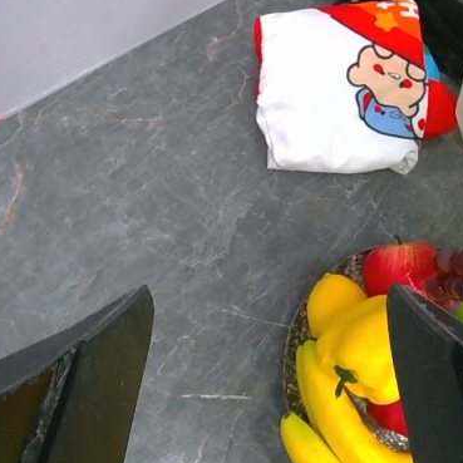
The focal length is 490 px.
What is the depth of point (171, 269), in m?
0.52
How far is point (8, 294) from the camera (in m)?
0.49
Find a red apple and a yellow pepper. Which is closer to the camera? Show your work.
Red apple: at (397, 262), depth ≈ 45.5 cm
Yellow pepper: at (351, 348), depth ≈ 37.6 cm
Compare the depths: 37.6 < 45.5
Closer: yellow pepper
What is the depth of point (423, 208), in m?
0.56
